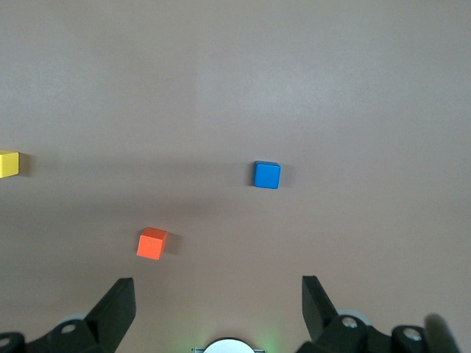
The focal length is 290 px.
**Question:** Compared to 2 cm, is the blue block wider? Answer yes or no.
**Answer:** Yes.

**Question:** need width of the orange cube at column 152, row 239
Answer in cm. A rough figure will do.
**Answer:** 6 cm.

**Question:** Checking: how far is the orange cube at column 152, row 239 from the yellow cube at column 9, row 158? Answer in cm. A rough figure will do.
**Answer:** 35 cm.

